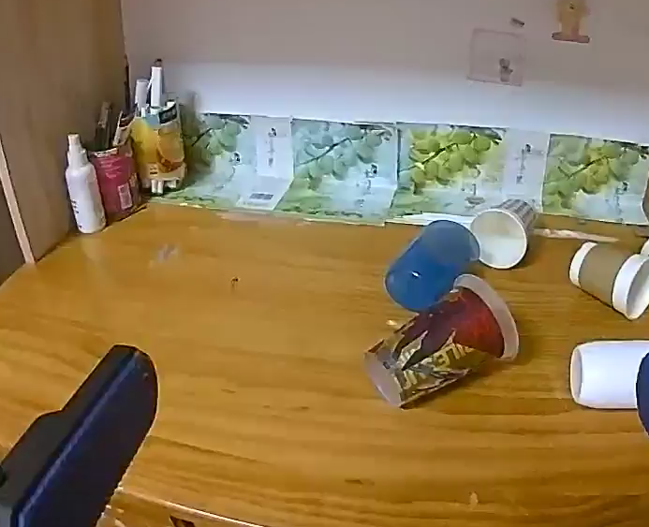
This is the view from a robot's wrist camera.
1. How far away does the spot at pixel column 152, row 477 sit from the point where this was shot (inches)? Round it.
The depth is 17 in.
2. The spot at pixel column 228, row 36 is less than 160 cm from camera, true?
yes
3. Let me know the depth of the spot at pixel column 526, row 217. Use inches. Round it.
25 in from the camera.
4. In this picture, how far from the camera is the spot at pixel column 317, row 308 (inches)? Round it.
I'd estimate 24 in.
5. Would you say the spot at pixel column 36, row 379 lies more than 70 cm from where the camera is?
no
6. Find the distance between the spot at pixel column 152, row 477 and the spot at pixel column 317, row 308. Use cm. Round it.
roughly 25 cm
